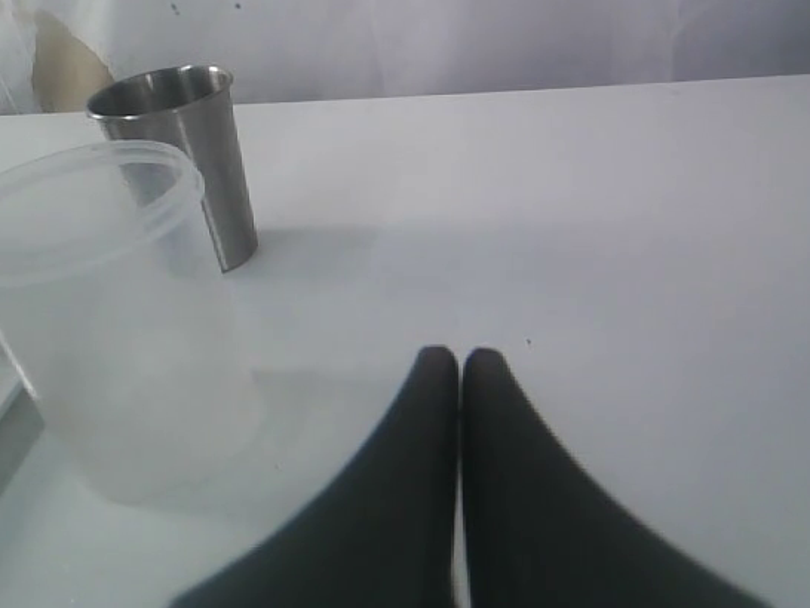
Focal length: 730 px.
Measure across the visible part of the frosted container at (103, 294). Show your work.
Actual size ≈ 14.6 cm
Edge pixels: (67, 152), (154, 491)
Size in the image = sqrt((154 - 67)^2 + (491 - 152)^2) = 350 px
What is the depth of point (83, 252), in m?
0.240
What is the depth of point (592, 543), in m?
0.067
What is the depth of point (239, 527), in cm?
30.0
